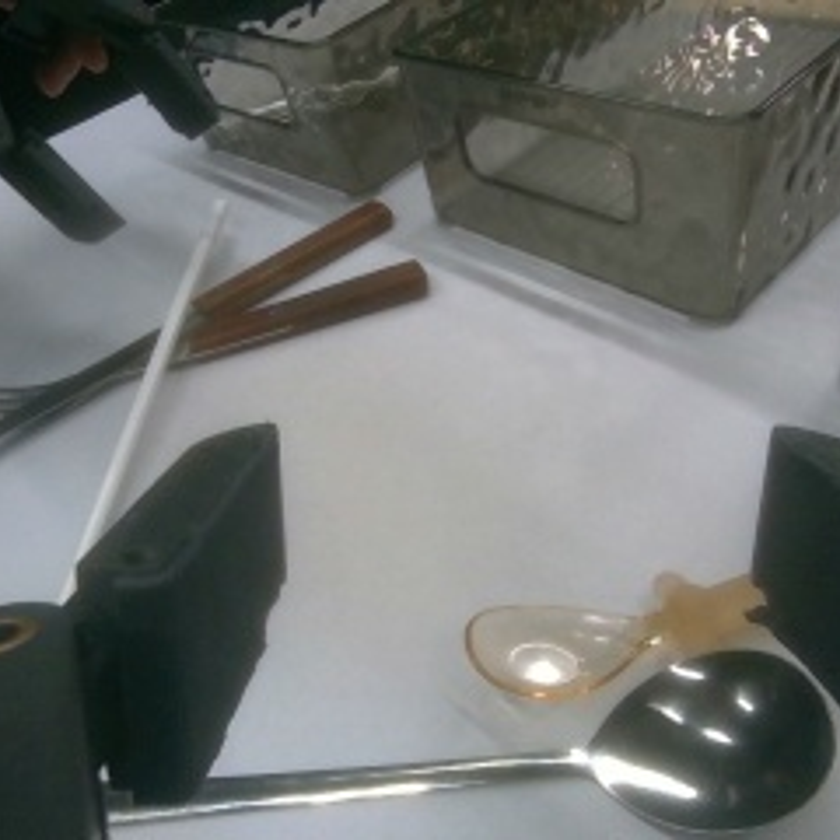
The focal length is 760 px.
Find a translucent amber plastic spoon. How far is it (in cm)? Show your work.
Position in the image: (547, 652)
Endpoints: (473, 664), (748, 610)
Span in the image = sqrt((748 - 473)^2 + (664 - 610)^2) = 280 px
Real span: about 6.9 cm
Depth = focal length * real span / span in the image = 760 * 6.9 / 280 = 18.7 cm
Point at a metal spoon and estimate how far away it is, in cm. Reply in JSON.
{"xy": [705, 754], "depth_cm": 15.2}
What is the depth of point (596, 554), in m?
0.21
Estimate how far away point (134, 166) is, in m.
0.45
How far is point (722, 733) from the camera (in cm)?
15.2
